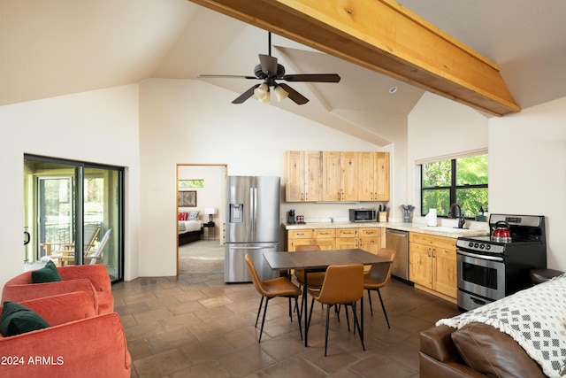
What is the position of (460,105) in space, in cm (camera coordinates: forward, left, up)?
(440, -266, 125)

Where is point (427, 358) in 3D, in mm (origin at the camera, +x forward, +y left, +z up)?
(1428, -705, -824)

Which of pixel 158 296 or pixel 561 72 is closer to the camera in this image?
pixel 561 72

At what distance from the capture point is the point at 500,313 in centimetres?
142

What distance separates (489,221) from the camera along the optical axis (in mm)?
3543

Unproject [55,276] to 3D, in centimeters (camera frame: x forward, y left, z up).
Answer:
(263, 205, -79)

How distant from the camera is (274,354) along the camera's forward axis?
2.63 metres

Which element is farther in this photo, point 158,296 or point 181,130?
point 181,130

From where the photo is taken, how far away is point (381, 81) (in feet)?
14.8

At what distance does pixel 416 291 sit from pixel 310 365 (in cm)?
257

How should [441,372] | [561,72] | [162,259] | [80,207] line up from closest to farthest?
[441,372]
[561,72]
[80,207]
[162,259]

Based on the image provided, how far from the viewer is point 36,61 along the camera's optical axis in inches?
107

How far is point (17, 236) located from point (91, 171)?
1620 millimetres

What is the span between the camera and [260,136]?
18.2 feet

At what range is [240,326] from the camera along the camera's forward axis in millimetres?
3225

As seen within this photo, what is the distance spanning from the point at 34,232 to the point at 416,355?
430 cm

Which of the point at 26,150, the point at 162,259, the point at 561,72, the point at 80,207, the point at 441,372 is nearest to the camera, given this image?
the point at 441,372

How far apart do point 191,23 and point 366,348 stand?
4.06 metres

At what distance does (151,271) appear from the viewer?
5191 mm

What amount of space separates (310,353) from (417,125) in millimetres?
4268

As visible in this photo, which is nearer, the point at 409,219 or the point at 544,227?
the point at 544,227

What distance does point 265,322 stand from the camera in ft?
10.8

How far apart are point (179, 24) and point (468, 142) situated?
4.22m
